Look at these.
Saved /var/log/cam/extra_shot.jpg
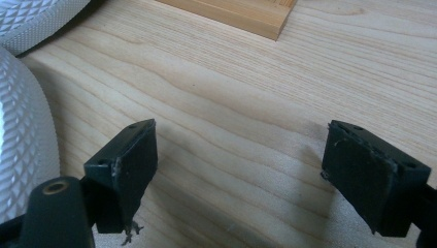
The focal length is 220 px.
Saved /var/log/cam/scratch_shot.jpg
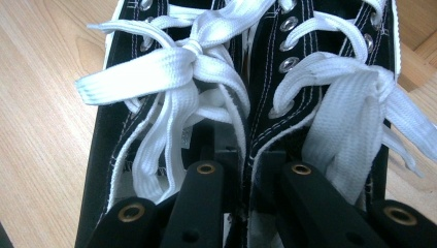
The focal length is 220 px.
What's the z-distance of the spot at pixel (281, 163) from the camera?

80 mm.

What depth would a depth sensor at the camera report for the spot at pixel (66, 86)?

188 mm.

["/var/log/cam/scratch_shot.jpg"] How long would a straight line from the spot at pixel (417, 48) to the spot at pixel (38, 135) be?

305 mm.

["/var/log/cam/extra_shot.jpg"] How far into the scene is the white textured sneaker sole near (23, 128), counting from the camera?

84 mm.

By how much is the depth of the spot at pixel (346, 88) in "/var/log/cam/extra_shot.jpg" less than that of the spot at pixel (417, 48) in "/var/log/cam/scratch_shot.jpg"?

46 mm.

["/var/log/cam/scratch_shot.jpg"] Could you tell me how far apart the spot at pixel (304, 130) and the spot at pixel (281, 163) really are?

17 mm.

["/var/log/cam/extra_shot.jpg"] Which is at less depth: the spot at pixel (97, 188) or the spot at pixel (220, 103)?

The spot at pixel (97, 188).

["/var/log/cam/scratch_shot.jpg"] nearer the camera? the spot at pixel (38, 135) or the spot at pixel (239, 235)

The spot at pixel (239, 235).

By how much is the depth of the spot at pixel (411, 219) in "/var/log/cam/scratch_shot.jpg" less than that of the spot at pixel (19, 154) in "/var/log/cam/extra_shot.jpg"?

25 mm.

